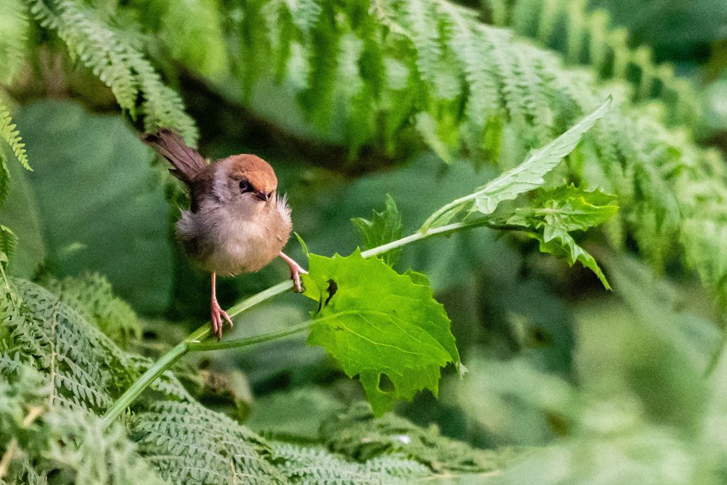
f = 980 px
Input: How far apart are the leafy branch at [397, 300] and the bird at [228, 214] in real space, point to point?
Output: 107 mm.
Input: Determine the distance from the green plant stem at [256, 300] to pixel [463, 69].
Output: 197 mm.
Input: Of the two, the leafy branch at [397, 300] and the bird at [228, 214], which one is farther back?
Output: The bird.
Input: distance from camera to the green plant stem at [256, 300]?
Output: 384 mm.
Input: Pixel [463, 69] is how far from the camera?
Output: 514 mm.
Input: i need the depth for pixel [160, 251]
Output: 625 mm.
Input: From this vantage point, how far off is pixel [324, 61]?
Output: 519 mm.
